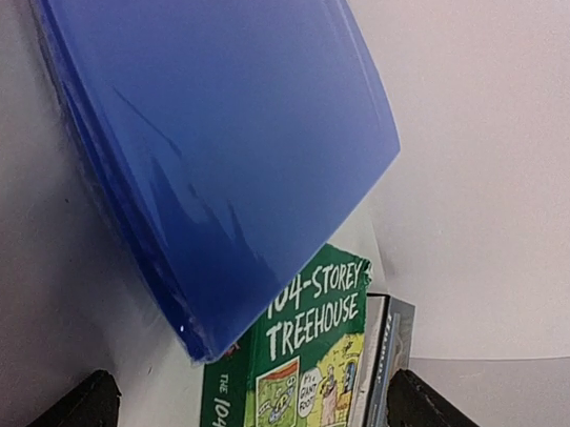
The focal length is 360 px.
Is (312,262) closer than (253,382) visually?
No

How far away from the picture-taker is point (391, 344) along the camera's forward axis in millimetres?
367

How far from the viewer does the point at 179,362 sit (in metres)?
0.121

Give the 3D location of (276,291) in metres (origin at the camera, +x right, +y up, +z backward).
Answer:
(-0.003, -0.025, -0.111)

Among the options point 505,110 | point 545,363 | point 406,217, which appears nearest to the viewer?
point 505,110

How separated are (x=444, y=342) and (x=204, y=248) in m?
0.857

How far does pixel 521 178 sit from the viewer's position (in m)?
0.390

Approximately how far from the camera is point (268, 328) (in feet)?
0.458

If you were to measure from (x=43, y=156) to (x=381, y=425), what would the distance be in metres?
0.425

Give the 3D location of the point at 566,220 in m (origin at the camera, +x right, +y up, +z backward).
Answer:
(0.408, -0.011, -0.410)

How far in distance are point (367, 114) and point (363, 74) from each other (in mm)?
21

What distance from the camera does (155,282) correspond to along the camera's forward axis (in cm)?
8.4

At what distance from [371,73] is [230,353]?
0.152m

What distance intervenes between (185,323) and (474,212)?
468mm

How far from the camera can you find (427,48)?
1.027 feet

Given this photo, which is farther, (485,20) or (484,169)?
(484,169)

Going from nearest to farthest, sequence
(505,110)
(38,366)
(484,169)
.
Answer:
(38,366)
(505,110)
(484,169)

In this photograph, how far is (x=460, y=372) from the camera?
81.7 centimetres

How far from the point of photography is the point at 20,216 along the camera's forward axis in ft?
0.233

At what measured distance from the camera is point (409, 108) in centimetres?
37.0

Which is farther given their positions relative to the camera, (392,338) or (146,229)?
(392,338)

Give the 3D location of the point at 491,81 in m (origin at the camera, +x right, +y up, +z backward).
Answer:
(0.217, 0.135, -0.315)

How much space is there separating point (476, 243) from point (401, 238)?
0.398 ft
